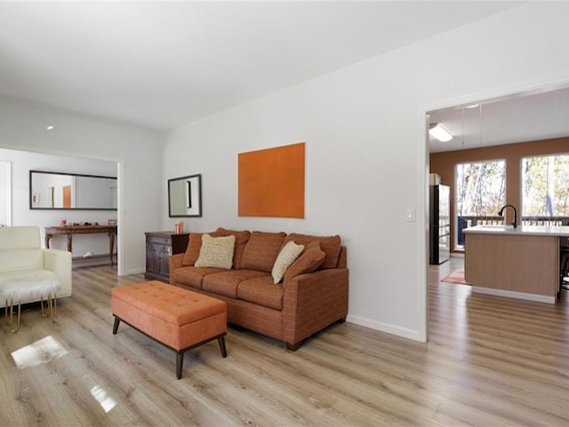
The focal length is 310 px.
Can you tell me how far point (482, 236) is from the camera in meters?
4.45

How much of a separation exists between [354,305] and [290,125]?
7.18ft

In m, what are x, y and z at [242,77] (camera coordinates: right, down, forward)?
(-0.47, -1.53, 3.47)

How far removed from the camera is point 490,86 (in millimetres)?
2416

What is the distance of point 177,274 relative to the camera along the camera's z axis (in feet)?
11.8

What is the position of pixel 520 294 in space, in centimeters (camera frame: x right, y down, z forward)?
(314, 107, 411)

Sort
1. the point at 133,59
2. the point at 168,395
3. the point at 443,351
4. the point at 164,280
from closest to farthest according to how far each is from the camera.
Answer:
the point at 168,395 → the point at 443,351 → the point at 133,59 → the point at 164,280

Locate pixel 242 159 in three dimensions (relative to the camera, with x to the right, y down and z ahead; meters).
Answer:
(-0.58, -0.75, 4.27)

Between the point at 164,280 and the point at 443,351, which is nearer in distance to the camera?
the point at 443,351

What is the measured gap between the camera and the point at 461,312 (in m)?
3.53

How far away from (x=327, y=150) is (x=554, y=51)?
75.5 inches

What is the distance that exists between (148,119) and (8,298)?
3.22 m

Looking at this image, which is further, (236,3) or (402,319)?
(402,319)

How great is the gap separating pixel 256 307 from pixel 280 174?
5.61 ft

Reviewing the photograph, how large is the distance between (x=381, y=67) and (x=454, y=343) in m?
2.62

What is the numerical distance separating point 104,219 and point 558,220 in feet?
32.2

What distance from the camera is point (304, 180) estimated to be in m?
3.59

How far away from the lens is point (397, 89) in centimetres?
289

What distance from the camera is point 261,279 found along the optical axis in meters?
3.00

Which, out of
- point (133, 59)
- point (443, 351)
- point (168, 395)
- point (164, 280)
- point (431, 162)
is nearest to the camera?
point (168, 395)

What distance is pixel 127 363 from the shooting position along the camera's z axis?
2325 mm

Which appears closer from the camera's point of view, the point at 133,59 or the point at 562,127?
the point at 133,59

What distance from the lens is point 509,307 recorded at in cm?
373
